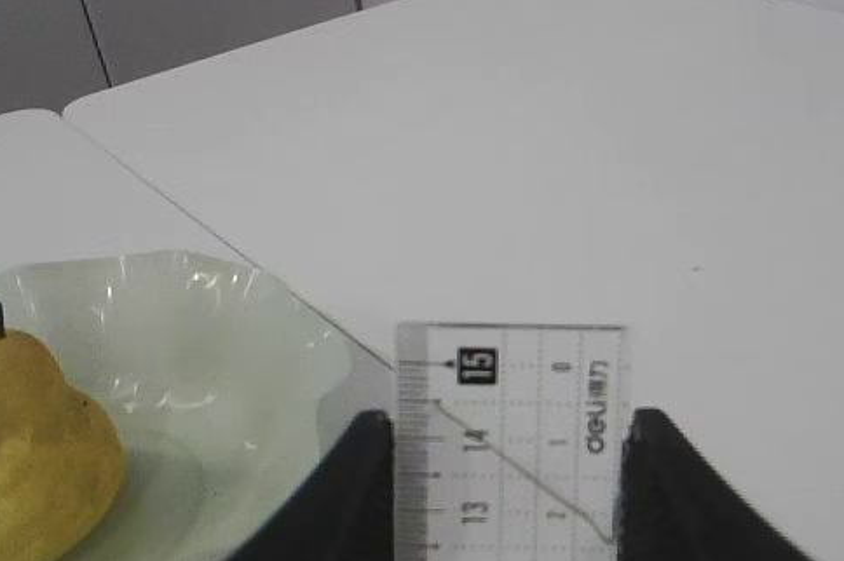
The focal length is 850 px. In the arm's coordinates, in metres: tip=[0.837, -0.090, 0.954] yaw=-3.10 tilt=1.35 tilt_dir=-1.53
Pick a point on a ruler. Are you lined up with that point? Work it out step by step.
Ruler: pixel (510, 518)
Spot straight below the gripper: (503, 436)
Gap right in the image ≈ 0.001 m
Gap up in the image ≈ -0.010 m
Image right, in the arm's axes = (cos(yaw), sin(yaw)) = (cos(-3.10), sin(-3.10)) = (-0.999, -0.042)
Image up, in the arm's axes = (-sin(yaw), cos(yaw)) = (0.042, -0.999)
Move = gap right * image right + gap up * image up = 0.001 * (-0.999, -0.042) + (-0.010) * (0.042, -0.999) = (-0.001, 0.010) m
Target = tip + move = (0.837, -0.090) + (-0.001, 0.010) = (0.836, -0.080) m
Distance to move = sqrt((-0.001)^2 + 0.010^2) = 0.010 m
Lined up (within 0.02 m)? 0.010 < 0.02, so yes
